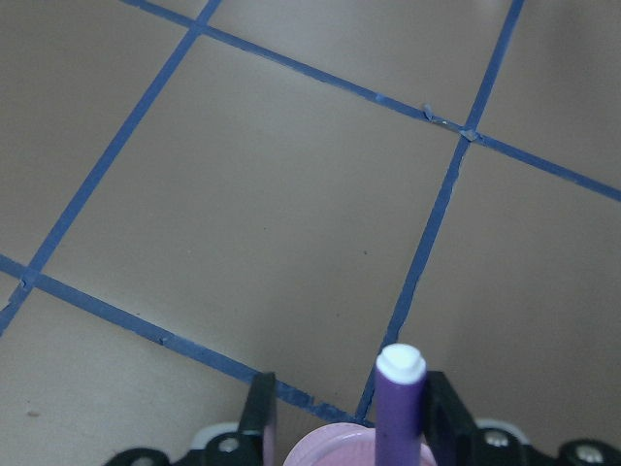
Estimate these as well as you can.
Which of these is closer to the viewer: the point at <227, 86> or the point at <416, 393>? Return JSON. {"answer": "point at <416, 393>"}
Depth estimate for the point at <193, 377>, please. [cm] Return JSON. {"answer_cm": 29.4}
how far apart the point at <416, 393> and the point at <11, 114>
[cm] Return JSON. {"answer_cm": 36.6}
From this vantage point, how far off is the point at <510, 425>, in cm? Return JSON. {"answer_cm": 29.6}
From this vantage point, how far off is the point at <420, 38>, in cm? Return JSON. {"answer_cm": 39.7}
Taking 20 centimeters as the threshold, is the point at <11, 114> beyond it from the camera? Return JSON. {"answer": true}
